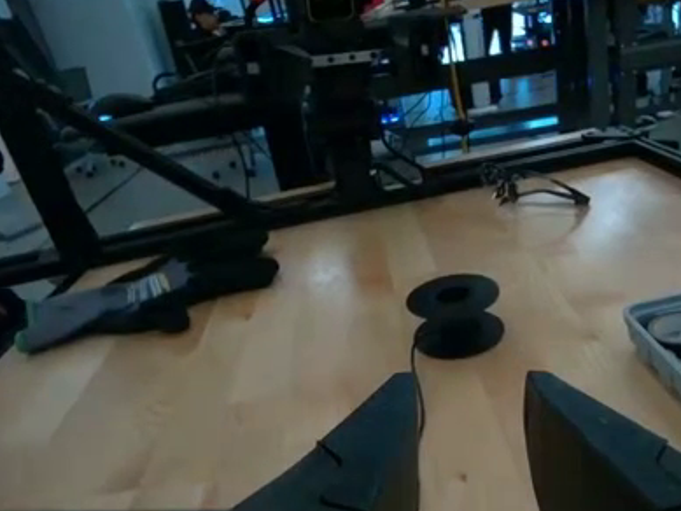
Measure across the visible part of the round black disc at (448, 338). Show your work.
Real size ≈ 6.4 cm
Edges: (416, 343), (503, 330)
Apparent size = sqrt((503 - 416)^2 + (343 - 330)^2) = 88 px
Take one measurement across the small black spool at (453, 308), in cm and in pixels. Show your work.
Real size ≈ 6.1 cm
Edges: (449, 277), (461, 357)
Apparent size = sqrt((461 - 449)^2 + (357 - 277)^2) = 81 px
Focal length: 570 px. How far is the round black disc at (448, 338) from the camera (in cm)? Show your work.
Depth = focal length * real size / apparent size = 570 * 6.4 / 88 = 41.5 cm
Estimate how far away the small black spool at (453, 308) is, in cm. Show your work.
Depth = focal length * real size / apparent size = 570 * 6.1 / 81 = 42.9 cm
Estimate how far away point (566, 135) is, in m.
0.828
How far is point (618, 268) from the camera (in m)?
0.472
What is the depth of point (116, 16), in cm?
404.7
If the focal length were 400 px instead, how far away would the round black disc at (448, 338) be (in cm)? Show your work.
Depth = focal length * real size / apparent size = 400 * 6.4 / 88 = 29.1 cm
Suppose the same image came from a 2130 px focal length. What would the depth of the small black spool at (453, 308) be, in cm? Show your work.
Depth = focal length * real size / apparent size = 2130 * 6.1 / 81 = 160.4 cm
